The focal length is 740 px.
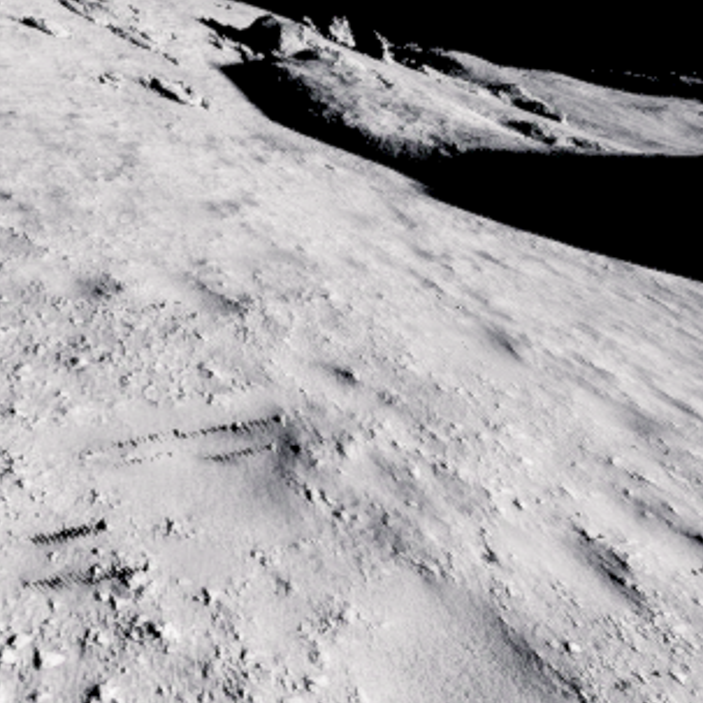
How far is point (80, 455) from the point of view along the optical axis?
147 inches

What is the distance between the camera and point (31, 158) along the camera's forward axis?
9007mm

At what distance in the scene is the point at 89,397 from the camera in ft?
14.0

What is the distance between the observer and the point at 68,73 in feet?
55.4

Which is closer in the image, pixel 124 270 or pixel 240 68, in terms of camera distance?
pixel 124 270

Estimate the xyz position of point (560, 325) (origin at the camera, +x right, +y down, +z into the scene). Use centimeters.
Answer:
(278, -37, 984)

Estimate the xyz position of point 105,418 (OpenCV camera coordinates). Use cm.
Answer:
(-135, 35, 413)

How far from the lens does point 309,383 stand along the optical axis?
537 centimetres

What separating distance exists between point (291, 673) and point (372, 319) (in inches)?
182

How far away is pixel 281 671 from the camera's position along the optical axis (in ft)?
9.48

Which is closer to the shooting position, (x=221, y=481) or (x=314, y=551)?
(x=314, y=551)

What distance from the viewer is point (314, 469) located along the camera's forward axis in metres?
4.30

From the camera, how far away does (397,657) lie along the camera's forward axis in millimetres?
3140

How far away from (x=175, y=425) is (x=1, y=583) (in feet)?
4.98

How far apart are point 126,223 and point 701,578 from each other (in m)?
6.08

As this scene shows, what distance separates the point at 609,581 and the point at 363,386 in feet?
7.25

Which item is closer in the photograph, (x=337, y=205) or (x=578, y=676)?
(x=578, y=676)

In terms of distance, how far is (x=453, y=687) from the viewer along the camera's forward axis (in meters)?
3.08

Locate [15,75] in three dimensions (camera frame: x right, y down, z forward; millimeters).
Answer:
(-6646, -5492, 14306)

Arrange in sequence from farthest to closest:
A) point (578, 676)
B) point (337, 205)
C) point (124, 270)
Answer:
1. point (337, 205)
2. point (124, 270)
3. point (578, 676)

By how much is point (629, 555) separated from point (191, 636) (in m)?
2.74

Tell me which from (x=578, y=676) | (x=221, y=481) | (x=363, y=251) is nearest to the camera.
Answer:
(x=578, y=676)

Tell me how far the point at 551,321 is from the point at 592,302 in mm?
3261
